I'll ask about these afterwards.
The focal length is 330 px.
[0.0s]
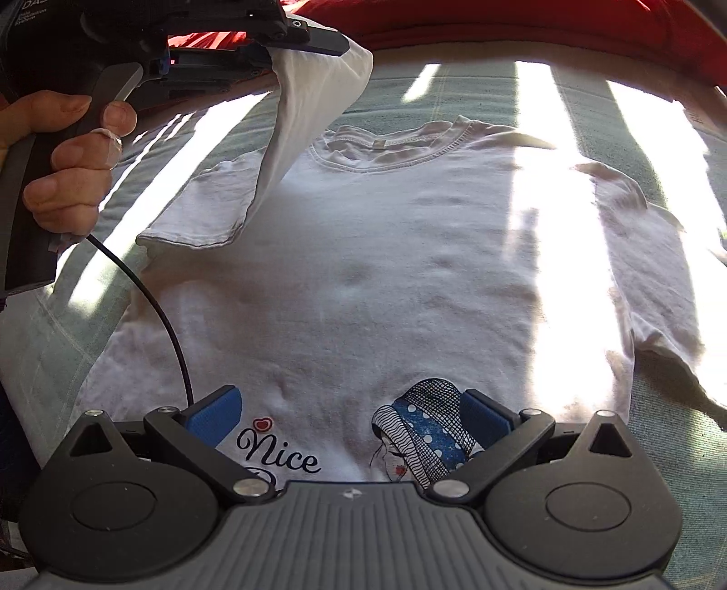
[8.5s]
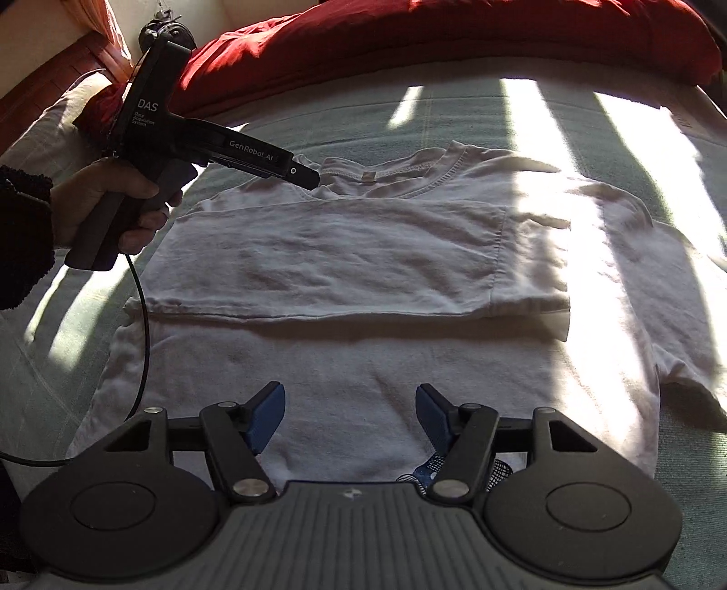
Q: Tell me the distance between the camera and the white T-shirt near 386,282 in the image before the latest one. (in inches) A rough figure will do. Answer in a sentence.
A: It's roughly 9 inches from the lens.
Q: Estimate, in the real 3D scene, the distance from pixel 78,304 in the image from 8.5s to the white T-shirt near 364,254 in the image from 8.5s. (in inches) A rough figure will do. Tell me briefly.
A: Around 17 inches.
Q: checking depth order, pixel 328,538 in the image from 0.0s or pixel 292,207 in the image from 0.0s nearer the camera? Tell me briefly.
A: Pixel 328,538 in the image from 0.0s, it seems.
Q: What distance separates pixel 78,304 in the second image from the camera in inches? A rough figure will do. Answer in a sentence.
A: I'd say 15 inches.
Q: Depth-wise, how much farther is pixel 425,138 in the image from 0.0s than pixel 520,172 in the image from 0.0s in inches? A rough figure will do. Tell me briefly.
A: Roughly 2 inches farther from the camera.
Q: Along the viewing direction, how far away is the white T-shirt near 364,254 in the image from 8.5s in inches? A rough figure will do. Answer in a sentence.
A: Its depth is about 10 inches.
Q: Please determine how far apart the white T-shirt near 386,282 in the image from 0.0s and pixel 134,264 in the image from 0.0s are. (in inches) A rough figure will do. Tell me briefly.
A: Roughly 13 inches.
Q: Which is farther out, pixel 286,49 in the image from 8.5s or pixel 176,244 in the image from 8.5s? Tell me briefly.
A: pixel 286,49 in the image from 8.5s
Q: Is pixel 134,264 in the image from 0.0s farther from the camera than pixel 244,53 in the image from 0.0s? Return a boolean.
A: True
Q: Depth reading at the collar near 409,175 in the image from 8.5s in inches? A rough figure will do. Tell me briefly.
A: About 12 inches from the camera.
